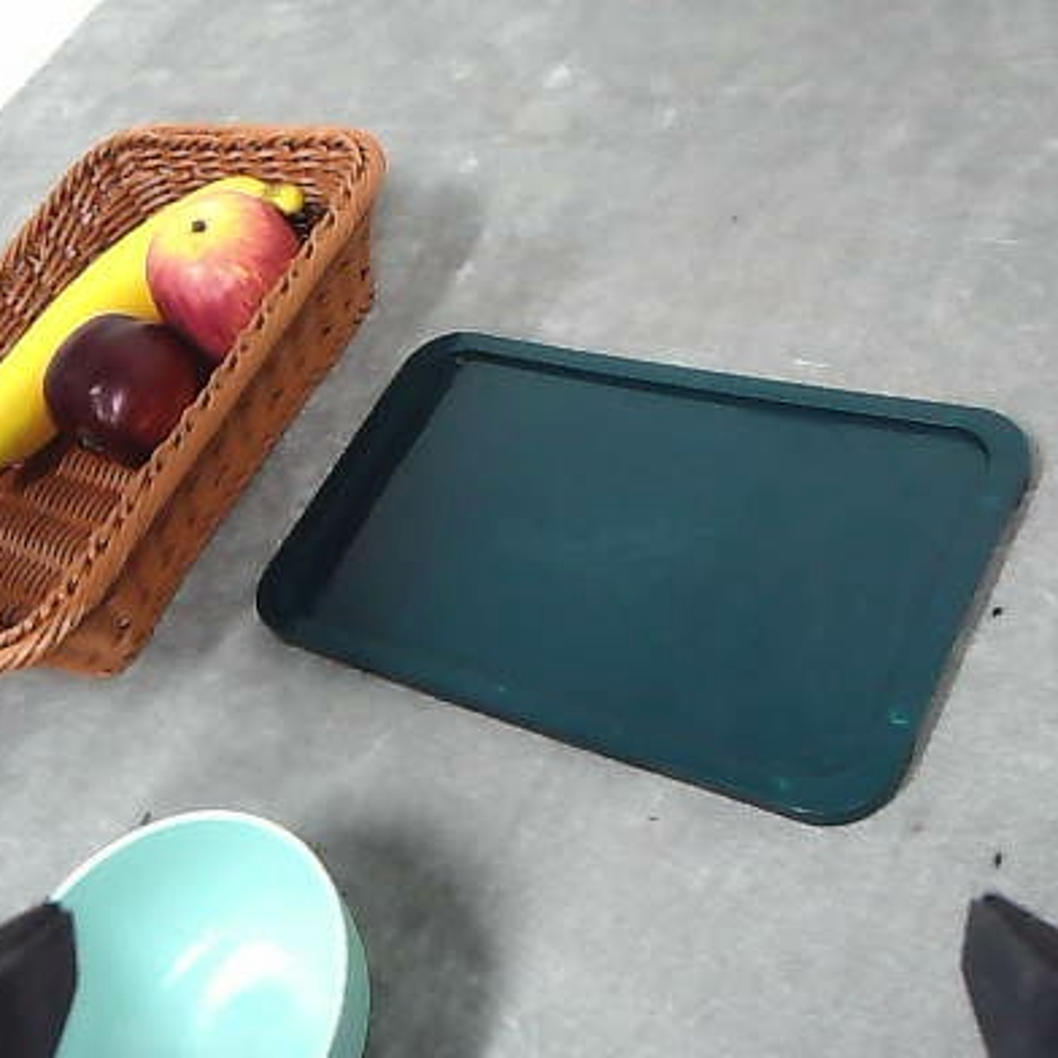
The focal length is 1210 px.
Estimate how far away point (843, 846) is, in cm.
37.0
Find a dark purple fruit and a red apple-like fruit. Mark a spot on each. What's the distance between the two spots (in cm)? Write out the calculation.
Dark purple fruit: at (125, 387), depth ≈ 50.9 cm
Red apple-like fruit: at (217, 265), depth ≈ 51.8 cm
Difference across the image ≈ 6.5 cm
Depth difference = 51.8 - 50.9 = 0.9 cm
Total distance = √(difference across the image² + depth difference²) = √(6.5² + 0.9²) = 6.6 cm
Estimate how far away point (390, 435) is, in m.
0.526
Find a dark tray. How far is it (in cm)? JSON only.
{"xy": [649, 568], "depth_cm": 44.6}
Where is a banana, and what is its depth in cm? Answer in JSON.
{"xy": [28, 379], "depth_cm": 54.9}
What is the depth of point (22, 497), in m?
0.573
